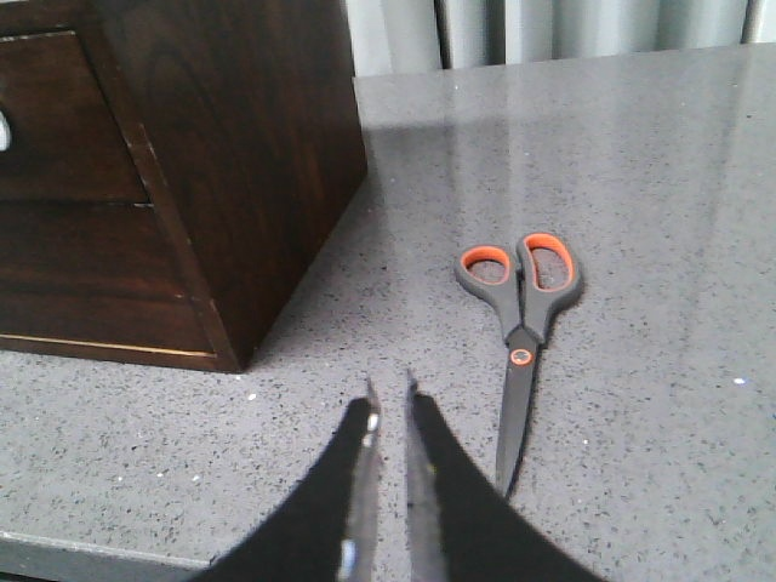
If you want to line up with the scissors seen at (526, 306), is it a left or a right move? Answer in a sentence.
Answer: Compared with the jaws, the scissors seen at (526, 306) is off to the right.
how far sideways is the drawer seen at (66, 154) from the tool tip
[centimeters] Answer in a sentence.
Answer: The left-right offset of the drawer seen at (66, 154) with respect to the end effector is 14.8 centimeters left.
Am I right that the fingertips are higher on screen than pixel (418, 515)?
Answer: Yes.
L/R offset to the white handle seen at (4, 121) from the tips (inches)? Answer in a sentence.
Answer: The lateral offset of the white handle seen at (4, 121) from the gripper fingertips is 6.8 inches left.
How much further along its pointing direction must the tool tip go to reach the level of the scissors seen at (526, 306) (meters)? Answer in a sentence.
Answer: Along the gripper's pointing direction, the scissors seen at (526, 306) lies ahead of the fingertips by 0.224 meters.
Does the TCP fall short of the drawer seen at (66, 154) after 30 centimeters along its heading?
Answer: no
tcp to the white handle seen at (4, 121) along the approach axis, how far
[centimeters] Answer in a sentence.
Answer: Along the gripper's pointing direction, the white handle seen at (4, 121) lies ahead of the fingertips by 18.2 centimeters.
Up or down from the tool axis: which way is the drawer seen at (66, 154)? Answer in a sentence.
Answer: To aim directly at the drawer seen at (66, 154), the end effector must shift, in its own frame, up.
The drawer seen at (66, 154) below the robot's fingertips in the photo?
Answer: No.
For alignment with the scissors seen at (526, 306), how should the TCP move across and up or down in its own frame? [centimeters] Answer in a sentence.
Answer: In the tool frame, pointing the fingers straight at the scissors seen at (526, 306) calls for a shift of 8.2 centimeters right and 6.8 centimeters down.
